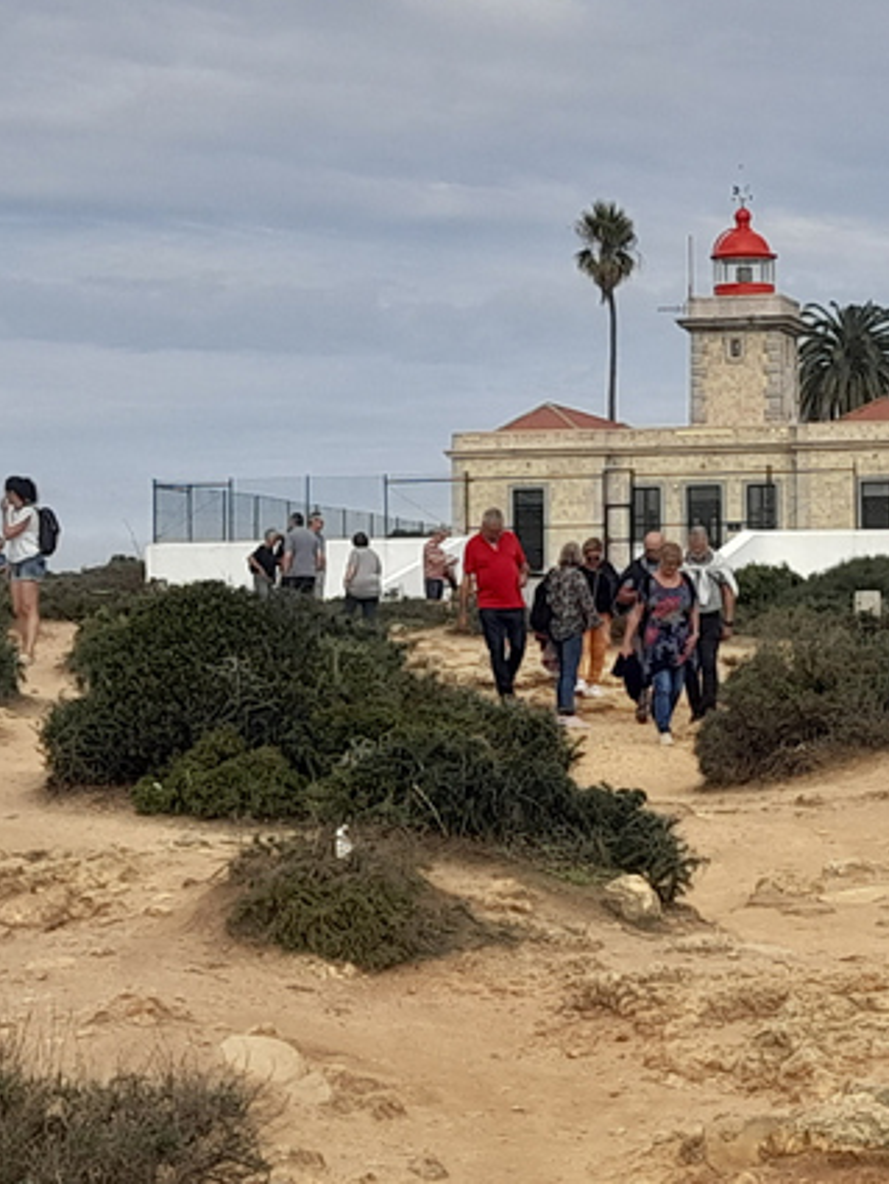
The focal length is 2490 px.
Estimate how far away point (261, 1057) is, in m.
7.637
